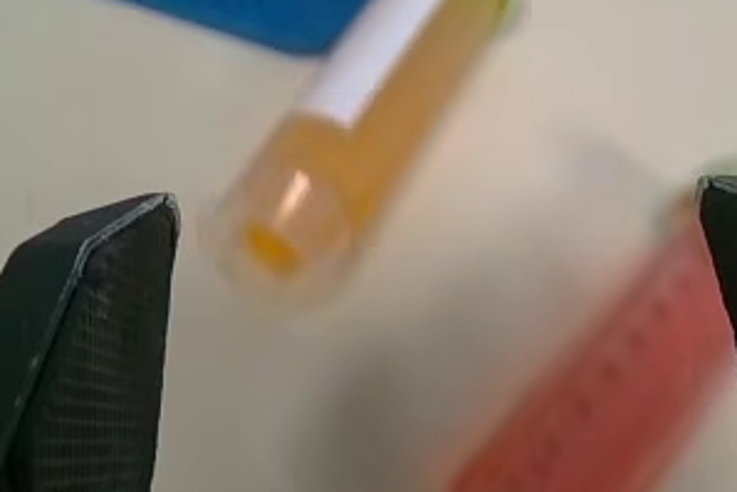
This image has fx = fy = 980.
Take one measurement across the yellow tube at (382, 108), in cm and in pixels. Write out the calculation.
Physical size ~ 2.8 cm
Edges: (322, 70), (426, 137)
Size in the image = sqrt((426 - 322)**2 + (137 - 70)**2) = 124 px
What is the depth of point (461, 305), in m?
0.202
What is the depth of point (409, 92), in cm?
21.8
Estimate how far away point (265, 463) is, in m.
0.173
